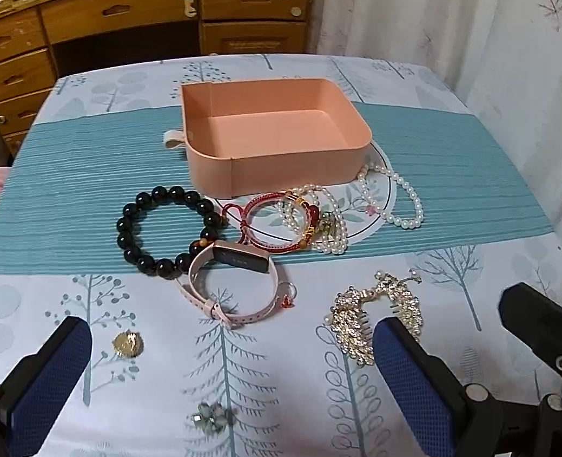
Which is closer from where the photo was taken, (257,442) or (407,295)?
(257,442)

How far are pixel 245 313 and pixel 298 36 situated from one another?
1.002 meters

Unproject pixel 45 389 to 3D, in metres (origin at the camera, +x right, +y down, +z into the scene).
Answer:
(-0.061, 0.044, 0.064)

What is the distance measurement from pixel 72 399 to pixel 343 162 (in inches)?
11.70

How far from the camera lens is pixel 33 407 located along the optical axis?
5.7 cm

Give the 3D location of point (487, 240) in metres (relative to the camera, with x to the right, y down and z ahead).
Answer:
(0.224, 0.012, 0.308)

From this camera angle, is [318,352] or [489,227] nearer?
[318,352]

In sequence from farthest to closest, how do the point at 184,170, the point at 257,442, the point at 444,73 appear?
the point at 444,73 > the point at 184,170 > the point at 257,442

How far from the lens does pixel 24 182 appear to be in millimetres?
284

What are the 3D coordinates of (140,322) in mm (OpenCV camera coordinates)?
(-101, 70, 221)

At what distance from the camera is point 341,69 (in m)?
0.482

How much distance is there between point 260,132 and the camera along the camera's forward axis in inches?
14.07

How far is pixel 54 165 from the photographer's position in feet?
0.998

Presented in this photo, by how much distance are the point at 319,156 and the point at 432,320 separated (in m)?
0.170

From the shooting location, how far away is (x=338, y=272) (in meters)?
0.267

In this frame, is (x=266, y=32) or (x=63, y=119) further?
(x=266, y=32)

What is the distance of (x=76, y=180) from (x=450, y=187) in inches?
16.14

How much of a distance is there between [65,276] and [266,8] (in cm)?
95.9

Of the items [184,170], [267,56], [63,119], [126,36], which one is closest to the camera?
[184,170]

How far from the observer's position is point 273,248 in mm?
266

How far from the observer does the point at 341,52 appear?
0.830m

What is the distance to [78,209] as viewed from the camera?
0.273 m

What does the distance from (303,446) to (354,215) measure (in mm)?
200
